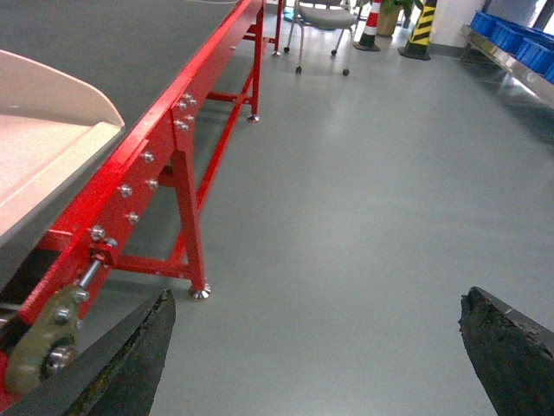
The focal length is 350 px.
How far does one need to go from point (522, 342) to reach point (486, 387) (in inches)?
0.86

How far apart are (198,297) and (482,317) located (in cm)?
128.9

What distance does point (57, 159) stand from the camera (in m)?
0.28

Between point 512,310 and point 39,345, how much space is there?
0.39 m

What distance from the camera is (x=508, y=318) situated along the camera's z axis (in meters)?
0.08

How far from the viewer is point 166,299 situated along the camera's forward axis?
0.09m

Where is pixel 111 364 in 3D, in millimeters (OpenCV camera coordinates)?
(-35, 30, 70)

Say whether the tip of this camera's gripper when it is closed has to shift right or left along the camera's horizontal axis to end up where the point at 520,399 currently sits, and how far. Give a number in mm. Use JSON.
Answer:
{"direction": "right", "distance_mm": 44}

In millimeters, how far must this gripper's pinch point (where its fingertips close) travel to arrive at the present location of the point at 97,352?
56

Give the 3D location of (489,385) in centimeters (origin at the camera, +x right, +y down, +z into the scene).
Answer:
(5.2, 4.3, 8.7)

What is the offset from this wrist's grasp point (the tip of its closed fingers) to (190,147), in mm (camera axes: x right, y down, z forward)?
(-231, -186, 738)

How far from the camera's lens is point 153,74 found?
761 millimetres

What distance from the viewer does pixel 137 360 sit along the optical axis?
0.257 feet

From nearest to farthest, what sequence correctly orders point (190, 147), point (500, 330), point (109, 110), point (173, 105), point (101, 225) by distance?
point (500, 330) < point (109, 110) < point (101, 225) < point (173, 105) < point (190, 147)

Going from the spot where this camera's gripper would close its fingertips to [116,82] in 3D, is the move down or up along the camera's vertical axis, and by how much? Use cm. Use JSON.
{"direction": "up", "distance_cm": 29.4}

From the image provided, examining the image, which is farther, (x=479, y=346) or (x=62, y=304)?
(x=62, y=304)

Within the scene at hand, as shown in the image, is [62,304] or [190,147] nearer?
[62,304]

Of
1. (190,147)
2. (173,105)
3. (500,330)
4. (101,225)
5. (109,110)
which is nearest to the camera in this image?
(500,330)

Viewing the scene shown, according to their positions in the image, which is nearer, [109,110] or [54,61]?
[109,110]

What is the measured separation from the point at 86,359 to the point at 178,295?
1.30m

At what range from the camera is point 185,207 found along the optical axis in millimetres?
955

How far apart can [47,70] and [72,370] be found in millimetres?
334

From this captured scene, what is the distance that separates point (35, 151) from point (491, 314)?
34.8 centimetres

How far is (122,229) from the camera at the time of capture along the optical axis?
0.50 meters

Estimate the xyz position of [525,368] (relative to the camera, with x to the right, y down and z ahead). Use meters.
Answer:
(0.053, 0.034, 0.075)

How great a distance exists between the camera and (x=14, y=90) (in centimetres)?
31.2

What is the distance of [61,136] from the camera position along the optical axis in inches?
12.30
